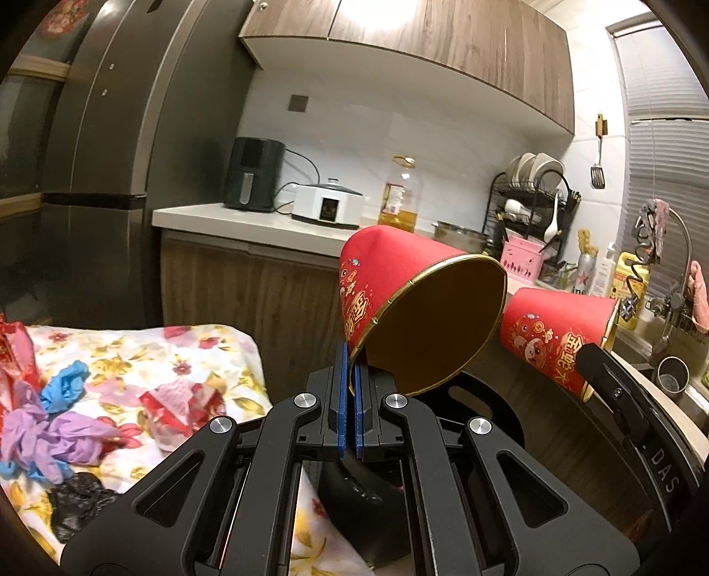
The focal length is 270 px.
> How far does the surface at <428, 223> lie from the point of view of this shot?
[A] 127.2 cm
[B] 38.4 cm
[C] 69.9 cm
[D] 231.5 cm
[A] 127.2 cm
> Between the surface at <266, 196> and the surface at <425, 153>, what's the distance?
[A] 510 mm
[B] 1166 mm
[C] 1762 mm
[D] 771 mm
[D] 771 mm
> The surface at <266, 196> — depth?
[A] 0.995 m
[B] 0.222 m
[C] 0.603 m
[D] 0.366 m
[A] 0.995 m
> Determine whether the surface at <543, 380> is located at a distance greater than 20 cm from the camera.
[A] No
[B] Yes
[B] Yes
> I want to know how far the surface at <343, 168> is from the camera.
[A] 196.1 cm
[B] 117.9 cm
[B] 117.9 cm
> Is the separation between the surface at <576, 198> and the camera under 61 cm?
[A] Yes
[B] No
[B] No
